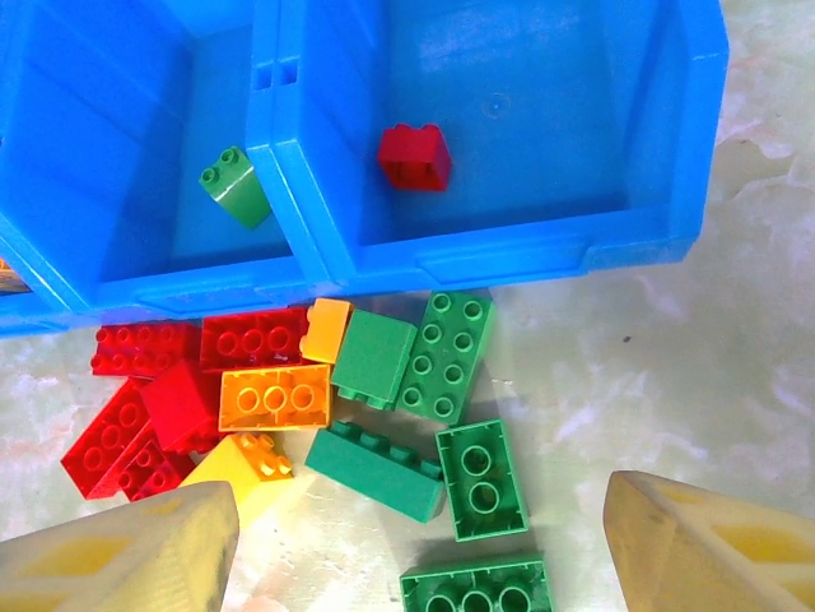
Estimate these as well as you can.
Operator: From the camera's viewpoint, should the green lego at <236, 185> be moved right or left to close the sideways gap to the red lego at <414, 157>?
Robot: Right
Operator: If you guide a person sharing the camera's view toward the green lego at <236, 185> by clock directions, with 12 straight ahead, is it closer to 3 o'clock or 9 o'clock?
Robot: 9 o'clock
